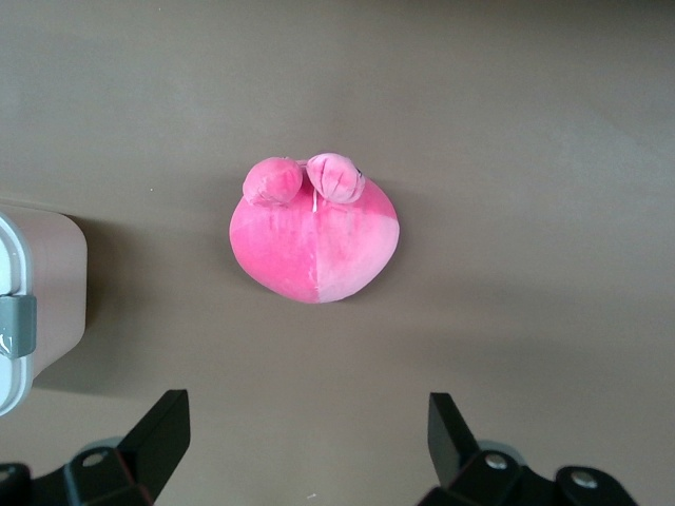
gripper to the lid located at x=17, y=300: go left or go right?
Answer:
Left.
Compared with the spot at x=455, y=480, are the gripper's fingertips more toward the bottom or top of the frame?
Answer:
The gripper's fingertips are closer to the top edge than the spot at x=455, y=480.
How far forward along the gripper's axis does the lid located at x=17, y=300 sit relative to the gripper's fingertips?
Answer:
Something like 23.7 cm.
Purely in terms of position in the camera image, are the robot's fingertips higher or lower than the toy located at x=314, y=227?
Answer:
The robot's fingertips are lower in the camera image.
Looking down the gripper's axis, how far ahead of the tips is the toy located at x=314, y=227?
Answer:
Roughly 24.4 cm ahead of the tips.
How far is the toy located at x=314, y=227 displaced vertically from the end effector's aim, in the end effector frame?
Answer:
Around 5.9 cm up, I think.
